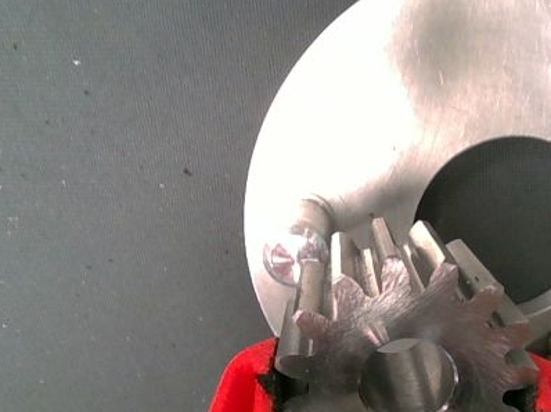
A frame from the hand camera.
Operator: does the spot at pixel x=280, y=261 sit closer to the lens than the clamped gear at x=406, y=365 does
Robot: No.
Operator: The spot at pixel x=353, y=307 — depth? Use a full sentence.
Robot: In camera coordinates, the spot at pixel x=353, y=307 has a depth of 3.1 inches.
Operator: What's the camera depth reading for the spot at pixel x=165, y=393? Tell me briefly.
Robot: The depth at the spot at pixel x=165, y=393 is 6.4 inches.
